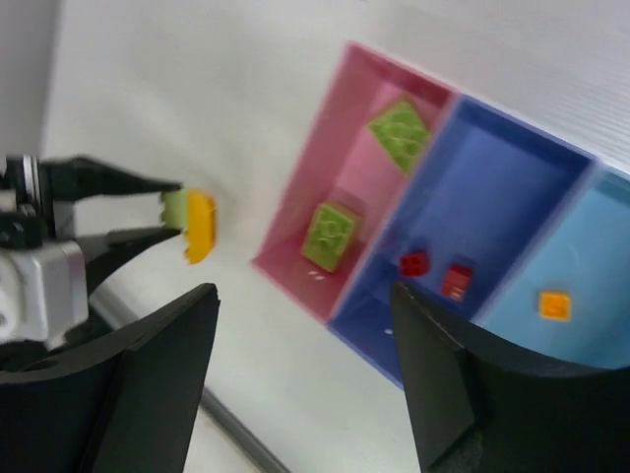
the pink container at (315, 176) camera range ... 11 inches
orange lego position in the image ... (555, 304)
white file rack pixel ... not visible
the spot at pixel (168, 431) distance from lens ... 4 inches
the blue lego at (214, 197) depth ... not in the image
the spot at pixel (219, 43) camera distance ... 14 inches
